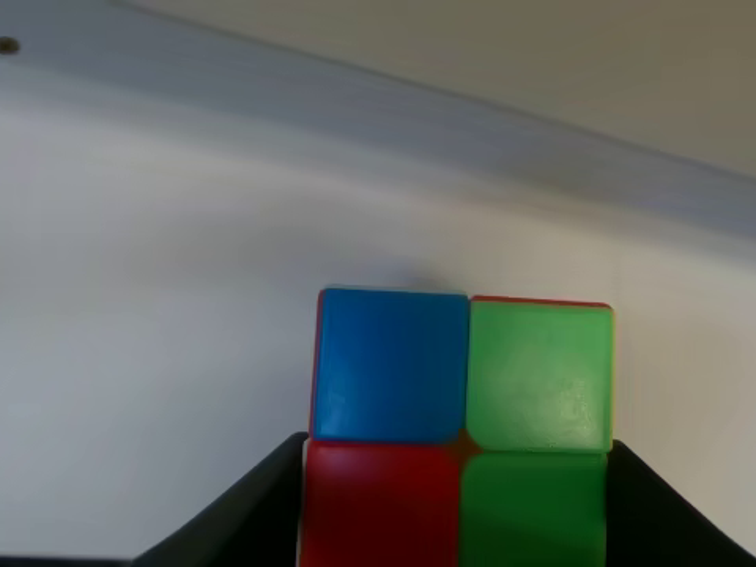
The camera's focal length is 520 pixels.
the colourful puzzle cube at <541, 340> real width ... 2.5 cm
